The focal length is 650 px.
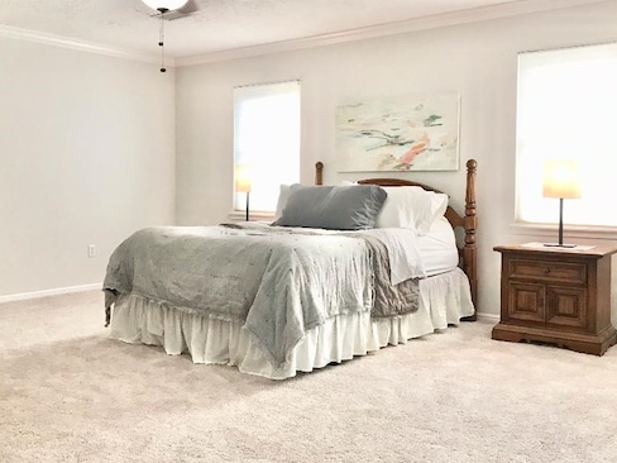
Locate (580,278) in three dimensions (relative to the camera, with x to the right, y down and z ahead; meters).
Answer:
(1.72, 0.30, 4.08)

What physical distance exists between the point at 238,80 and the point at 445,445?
4.96 meters

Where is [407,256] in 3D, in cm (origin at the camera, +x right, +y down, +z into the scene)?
(67, 16, 434)

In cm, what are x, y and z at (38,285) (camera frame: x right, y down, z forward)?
(-251, 50, 609)

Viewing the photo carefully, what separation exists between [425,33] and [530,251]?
2.15 metres

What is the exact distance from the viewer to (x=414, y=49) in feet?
17.8

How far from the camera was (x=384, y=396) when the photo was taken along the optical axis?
3.23 meters

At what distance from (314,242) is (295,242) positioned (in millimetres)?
135

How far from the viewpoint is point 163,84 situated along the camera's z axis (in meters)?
7.17

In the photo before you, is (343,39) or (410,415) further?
(343,39)

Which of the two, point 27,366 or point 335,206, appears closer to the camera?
point 27,366

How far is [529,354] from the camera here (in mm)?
4033

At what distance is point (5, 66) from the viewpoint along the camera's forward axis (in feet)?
18.8

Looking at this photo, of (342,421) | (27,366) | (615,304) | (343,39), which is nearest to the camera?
(342,421)

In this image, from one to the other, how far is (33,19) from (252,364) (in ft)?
12.1

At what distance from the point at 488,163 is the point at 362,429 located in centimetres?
291

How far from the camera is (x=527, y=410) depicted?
119 inches

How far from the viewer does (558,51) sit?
4671 mm

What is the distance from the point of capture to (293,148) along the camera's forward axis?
6.29 metres

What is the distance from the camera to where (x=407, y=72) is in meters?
5.47

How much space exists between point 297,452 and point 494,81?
11.5 ft

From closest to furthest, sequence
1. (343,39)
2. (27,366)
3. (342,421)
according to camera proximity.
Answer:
(342,421)
(27,366)
(343,39)

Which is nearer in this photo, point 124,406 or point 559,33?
point 124,406
